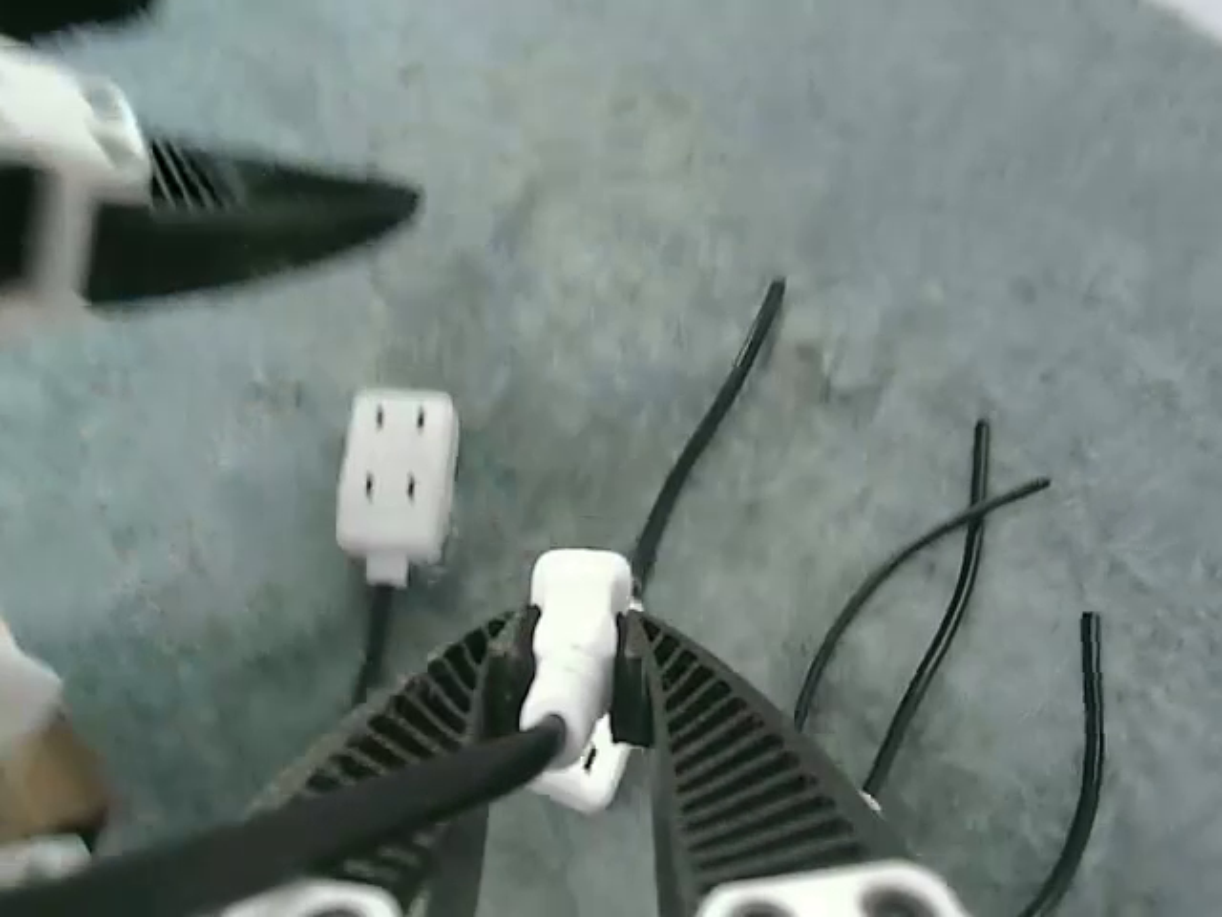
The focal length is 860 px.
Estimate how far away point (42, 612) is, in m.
0.24
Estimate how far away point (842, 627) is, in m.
0.26
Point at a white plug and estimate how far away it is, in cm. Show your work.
Position in the image: (401, 453)
Edge pixels: (384, 583), (407, 390)
Size in the image = √((407 - 384)² + (583 - 390)²) = 194 px
Actual size ≈ 5.7 cm
Depth = focal length · actual size / size in the image = 860 · 5.7 / 194 = 25.3 cm
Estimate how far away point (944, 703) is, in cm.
25.0
